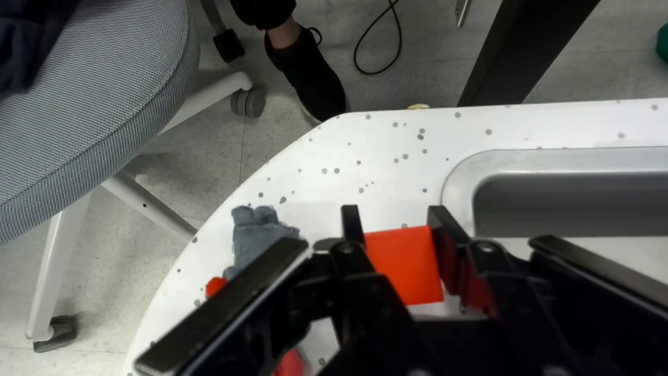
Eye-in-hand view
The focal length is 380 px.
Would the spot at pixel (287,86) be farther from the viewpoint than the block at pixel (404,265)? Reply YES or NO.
YES
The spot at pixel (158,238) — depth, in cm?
79.7
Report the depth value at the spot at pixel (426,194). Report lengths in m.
0.191
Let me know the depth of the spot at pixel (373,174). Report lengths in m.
0.197
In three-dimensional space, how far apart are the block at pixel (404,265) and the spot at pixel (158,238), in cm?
75.2
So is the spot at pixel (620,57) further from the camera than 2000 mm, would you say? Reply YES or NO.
NO
